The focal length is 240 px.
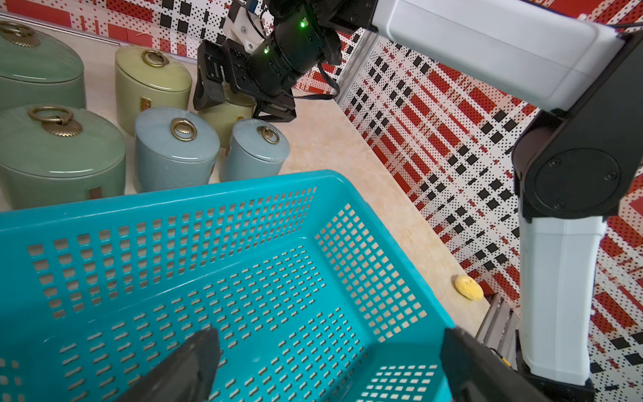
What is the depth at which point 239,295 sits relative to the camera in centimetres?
28.6

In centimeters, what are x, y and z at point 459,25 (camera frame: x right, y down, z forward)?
(11.7, -13.8, 20.3)

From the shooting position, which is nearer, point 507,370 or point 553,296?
point 507,370

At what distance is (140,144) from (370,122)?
0.683 metres

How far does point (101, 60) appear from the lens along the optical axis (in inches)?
15.64

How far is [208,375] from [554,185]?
10.59 inches

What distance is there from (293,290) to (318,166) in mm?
280

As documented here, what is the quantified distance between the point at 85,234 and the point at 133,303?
0.091 m

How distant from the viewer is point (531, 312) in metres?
0.255

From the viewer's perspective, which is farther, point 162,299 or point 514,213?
point 514,213

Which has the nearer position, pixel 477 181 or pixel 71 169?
pixel 71 169

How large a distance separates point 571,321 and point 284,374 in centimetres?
30.4

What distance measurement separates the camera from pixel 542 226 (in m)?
0.216

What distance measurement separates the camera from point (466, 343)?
0.082 meters

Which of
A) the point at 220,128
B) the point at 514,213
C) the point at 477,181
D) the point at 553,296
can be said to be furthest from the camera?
the point at 477,181

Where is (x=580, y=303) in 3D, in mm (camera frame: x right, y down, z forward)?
(257, 95, 231)

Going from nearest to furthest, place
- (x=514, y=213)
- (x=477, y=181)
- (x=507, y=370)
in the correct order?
(x=507, y=370) < (x=514, y=213) < (x=477, y=181)

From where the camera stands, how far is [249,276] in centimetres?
30.9

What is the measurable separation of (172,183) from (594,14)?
76.4cm

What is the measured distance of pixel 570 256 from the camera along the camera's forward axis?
0.709ft

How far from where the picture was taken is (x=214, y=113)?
13.66 inches

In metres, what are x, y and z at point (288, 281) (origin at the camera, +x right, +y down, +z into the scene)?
(-0.044, 0.103, 0.332)

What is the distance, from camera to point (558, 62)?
0.182 metres
